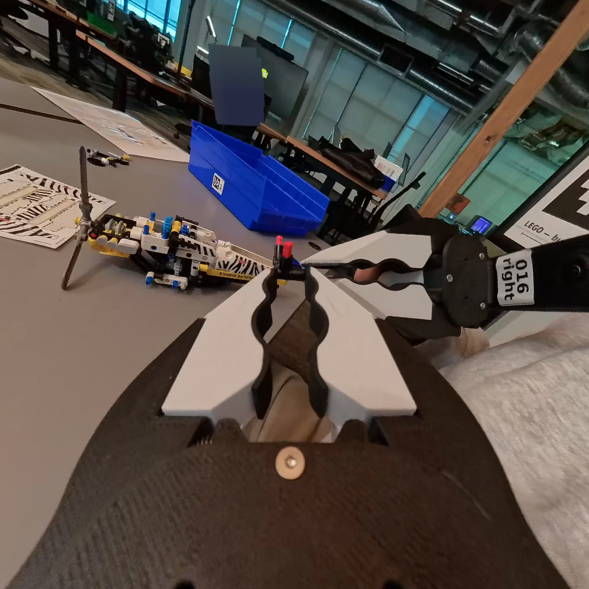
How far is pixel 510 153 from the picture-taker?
4879 mm

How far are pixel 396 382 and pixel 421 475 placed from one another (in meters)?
0.025

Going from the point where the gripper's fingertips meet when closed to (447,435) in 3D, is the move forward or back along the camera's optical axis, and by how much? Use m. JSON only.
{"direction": "back", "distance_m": 0.094}

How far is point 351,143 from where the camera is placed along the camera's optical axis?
164.8 centimetres

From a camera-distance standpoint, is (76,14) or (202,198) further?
(76,14)

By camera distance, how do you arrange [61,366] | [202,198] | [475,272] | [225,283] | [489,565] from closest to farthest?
[489,565] < [61,366] < [475,272] < [225,283] < [202,198]

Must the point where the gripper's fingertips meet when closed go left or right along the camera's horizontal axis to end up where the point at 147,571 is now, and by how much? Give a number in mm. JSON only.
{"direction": "left", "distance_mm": 22}

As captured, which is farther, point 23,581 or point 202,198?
point 202,198

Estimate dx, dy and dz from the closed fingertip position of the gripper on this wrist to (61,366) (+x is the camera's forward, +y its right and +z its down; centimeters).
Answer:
(1.3, -15.6, 6.3)

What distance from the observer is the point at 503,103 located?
80.13 inches

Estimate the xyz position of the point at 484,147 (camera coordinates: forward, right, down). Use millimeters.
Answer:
(2158, 1660, -1285)

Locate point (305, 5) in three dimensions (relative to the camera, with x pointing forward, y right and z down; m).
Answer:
(4.762, 0.216, -5.566)

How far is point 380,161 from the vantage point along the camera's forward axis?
2.333 m

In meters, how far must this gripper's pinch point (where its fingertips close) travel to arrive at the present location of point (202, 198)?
0.434

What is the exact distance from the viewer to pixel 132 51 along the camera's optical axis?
6.050 ft

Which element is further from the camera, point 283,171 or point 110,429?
point 283,171

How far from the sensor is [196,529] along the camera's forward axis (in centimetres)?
4.2

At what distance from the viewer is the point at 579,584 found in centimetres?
10.6

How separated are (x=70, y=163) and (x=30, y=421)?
396 millimetres

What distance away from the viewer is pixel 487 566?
3.8 cm

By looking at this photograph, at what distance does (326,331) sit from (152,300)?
0.214 m

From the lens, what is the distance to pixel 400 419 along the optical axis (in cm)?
6.2

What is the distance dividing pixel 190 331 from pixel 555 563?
0.641 feet

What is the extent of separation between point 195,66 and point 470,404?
4378mm

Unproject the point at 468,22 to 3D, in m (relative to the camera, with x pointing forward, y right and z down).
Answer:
(3.037, 2.136, -3.346)

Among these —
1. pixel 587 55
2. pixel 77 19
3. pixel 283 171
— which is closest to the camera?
pixel 283 171

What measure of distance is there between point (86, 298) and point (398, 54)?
6.839m
